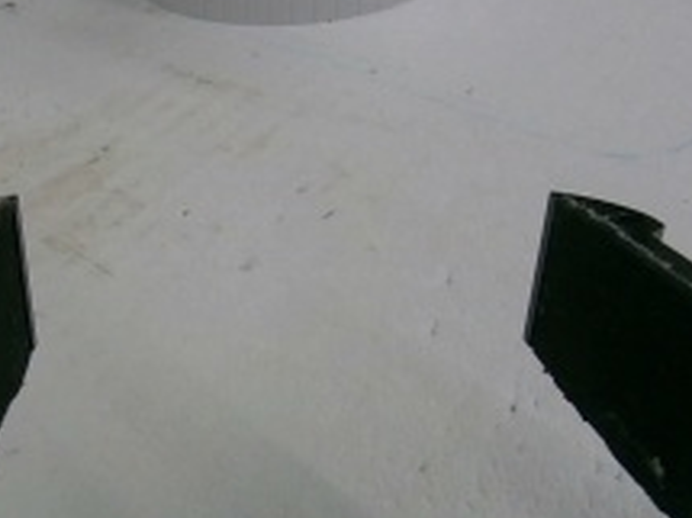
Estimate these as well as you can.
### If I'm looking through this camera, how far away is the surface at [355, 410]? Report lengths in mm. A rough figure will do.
Approximately 168 mm.

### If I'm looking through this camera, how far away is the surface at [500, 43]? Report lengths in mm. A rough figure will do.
Approximately 300 mm.

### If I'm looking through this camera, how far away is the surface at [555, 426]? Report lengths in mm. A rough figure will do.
Approximately 168 mm.

